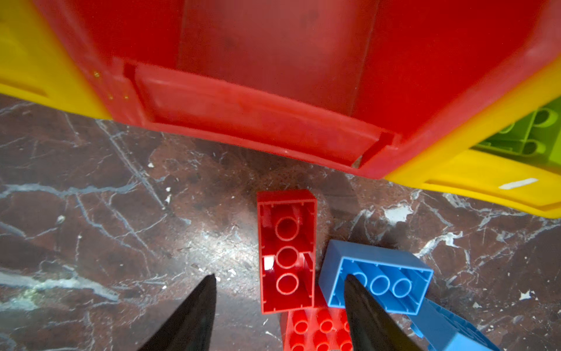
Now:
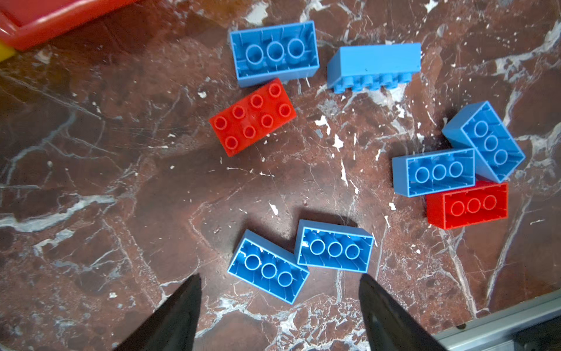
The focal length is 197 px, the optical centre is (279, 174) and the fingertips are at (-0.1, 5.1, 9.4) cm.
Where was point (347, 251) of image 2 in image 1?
out of view
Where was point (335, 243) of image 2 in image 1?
out of view
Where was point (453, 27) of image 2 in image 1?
[526, 321]
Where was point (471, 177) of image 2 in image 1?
out of view
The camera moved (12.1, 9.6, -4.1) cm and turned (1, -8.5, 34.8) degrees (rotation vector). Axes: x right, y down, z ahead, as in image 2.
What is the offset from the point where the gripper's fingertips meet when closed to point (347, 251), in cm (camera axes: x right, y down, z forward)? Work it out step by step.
Match in image 1: out of view, so can't triangulate
Depth: about 17.9 cm
Right of the camera: about 6.2 cm
Down from the camera: about 6.5 cm
From the fingertips = (right, down, depth) - fingertips = (6.2, 6.5, 17.9) - (-0.1, 5.1, 9.4) = (6.3, 1.4, 8.5) cm
Between the fingers? no
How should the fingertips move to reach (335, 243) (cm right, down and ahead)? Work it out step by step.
Match in image 1: out of view, so can't triangulate
Depth: about 17.7 cm
Right of the camera: about 5.1 cm
Down from the camera: about 5.8 cm
From the fingertips = (right, down, depth) - fingertips = (5.1, 5.8, 17.7) - (-0.1, 5.1, 9.4) = (5.2, 0.7, 8.3) cm
Between the fingers? no
